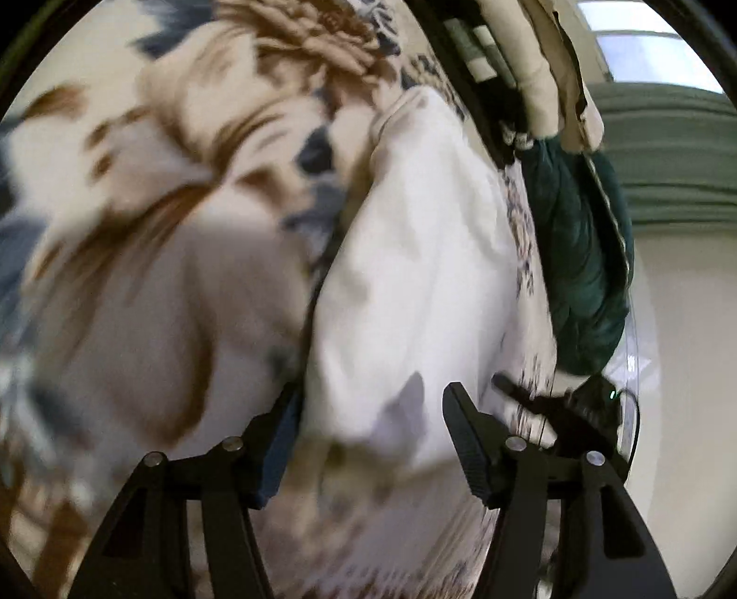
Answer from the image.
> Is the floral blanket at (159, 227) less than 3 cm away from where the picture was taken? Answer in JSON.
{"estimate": false}
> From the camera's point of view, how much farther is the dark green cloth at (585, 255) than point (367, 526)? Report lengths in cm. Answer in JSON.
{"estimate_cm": 34.6}
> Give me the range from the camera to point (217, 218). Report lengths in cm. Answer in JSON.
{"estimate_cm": 9.1}
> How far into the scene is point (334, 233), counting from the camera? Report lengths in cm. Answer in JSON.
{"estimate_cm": 13.4}
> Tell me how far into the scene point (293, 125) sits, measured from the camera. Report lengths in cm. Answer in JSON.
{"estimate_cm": 11.6}
